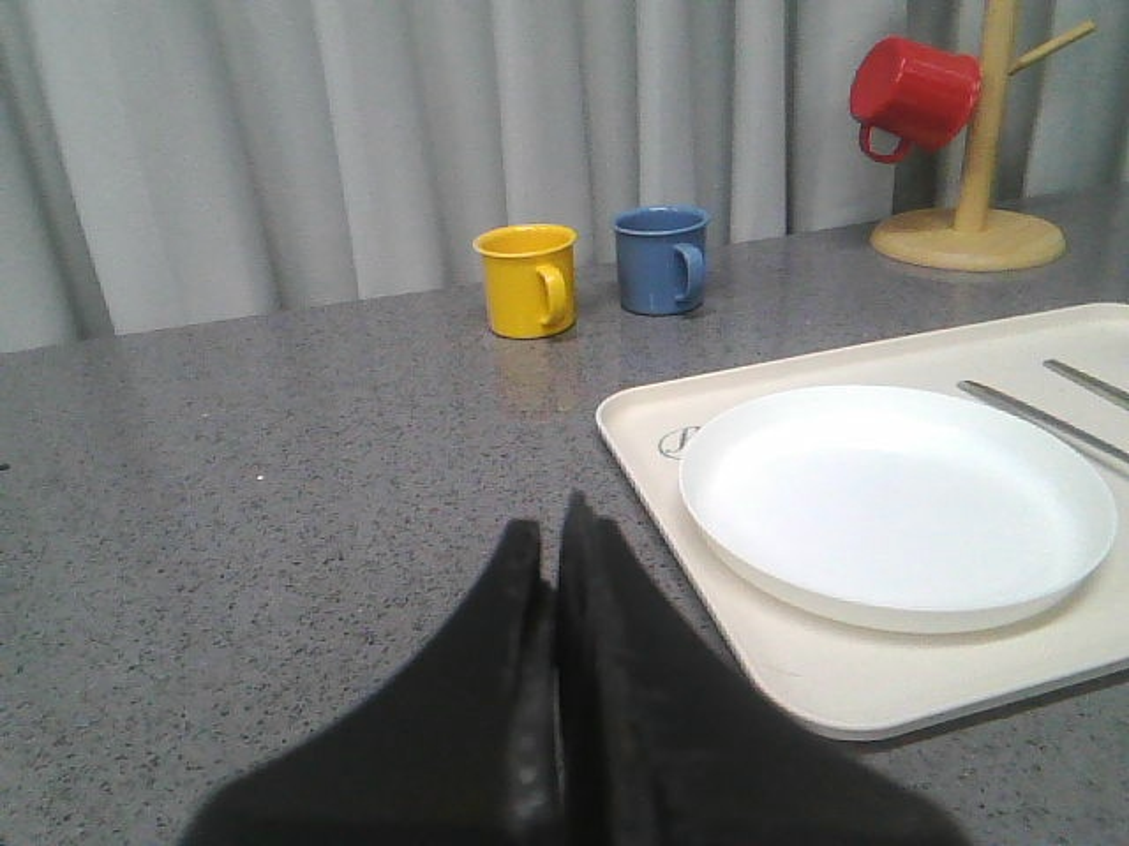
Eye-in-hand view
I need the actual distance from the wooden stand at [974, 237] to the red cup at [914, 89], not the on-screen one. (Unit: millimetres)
152 millimetres
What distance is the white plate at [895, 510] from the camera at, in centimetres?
41 centimetres
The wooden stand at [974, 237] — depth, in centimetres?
73 centimetres
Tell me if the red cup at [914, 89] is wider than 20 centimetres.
no
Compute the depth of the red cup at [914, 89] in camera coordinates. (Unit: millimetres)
650 millimetres
